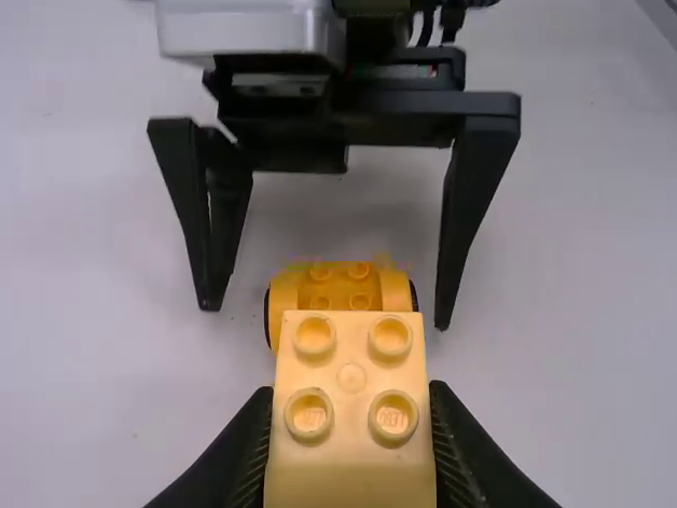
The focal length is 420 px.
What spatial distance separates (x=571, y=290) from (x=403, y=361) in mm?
145

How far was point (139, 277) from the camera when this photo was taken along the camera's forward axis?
0.213 metres

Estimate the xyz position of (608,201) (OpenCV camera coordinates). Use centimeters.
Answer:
(15.0, -2.9, 22.8)

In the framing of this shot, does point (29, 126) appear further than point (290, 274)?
Yes

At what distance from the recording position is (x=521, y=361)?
17.7 cm

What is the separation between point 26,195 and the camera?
0.253 metres

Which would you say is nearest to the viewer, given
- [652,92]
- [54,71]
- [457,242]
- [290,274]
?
[457,242]

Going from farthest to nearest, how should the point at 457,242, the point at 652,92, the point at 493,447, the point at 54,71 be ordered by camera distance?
the point at 54,71 > the point at 652,92 > the point at 457,242 > the point at 493,447

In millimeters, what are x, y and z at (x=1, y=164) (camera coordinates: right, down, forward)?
(-215, -57, 271)

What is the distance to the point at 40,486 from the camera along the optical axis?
15.8 cm

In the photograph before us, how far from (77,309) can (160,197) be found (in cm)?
7.6

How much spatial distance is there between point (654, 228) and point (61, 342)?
0.298 metres

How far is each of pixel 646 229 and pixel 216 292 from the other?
21.8cm

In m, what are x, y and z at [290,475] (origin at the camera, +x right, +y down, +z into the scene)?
(-0.009, 0.042, 0.079)

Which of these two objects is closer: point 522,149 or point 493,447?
point 493,447

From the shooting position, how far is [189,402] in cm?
17.4

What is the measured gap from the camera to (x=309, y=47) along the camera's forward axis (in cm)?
10.4

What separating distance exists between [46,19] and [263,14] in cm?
41.6

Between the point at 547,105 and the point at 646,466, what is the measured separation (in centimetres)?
22.4

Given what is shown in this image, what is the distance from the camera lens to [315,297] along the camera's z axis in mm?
173

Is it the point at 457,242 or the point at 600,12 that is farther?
the point at 600,12

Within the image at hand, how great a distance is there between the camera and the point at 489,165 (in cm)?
14.3

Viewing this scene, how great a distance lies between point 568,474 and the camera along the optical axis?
5.92 inches
